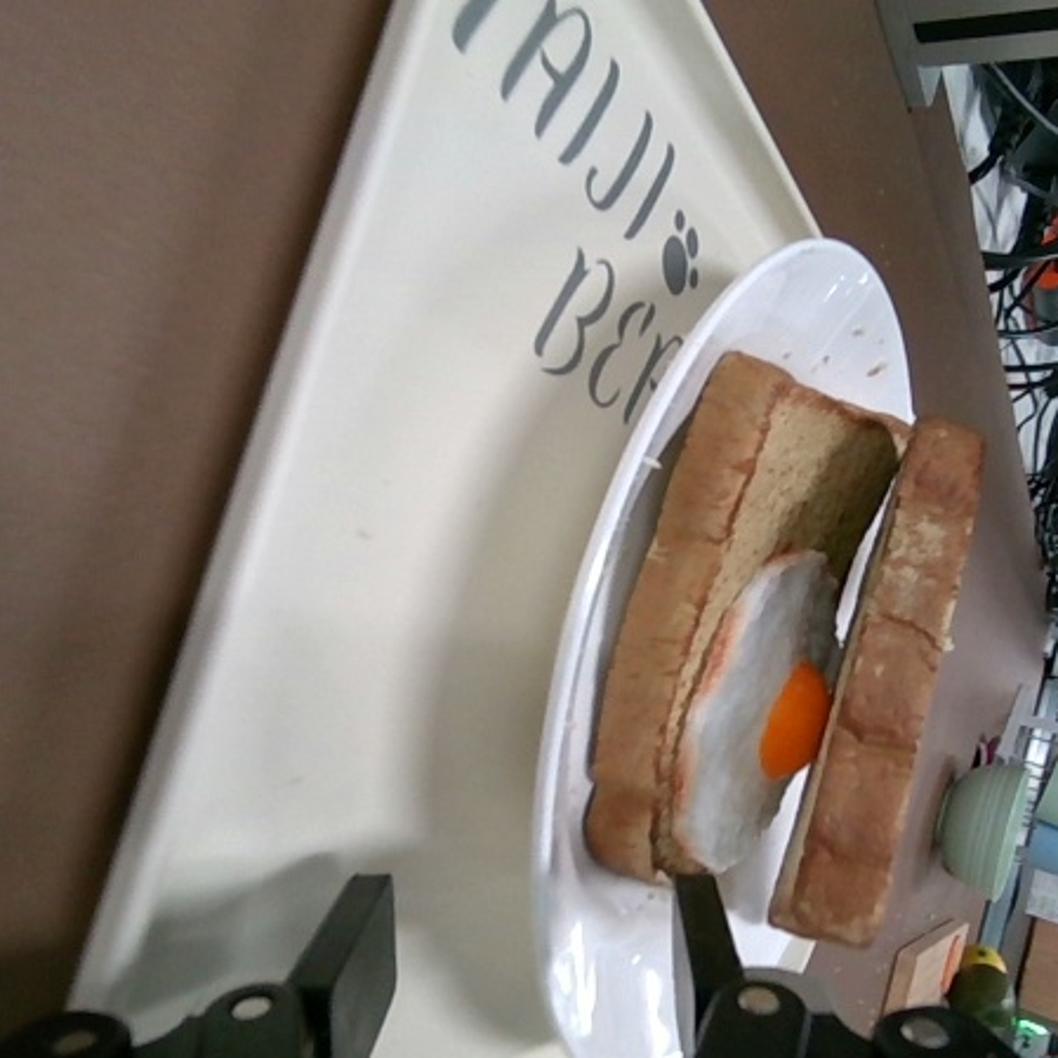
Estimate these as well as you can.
Which side border of the image, right or left, has less space between it and the egg at pixel (757, 717)?
A. left
B. right
B.
If the picture stays fixed, which way must the frame move to put the egg at pixel (757, 717) in the centre, right or left?
A. left
B. right
B.
